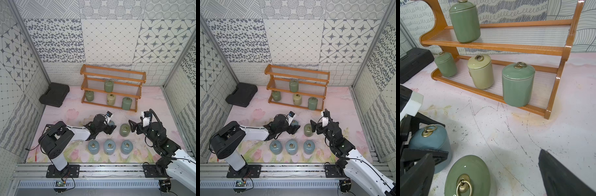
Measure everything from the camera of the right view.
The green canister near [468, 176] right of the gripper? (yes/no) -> No
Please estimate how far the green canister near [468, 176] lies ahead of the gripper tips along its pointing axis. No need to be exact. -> 4 centimeters
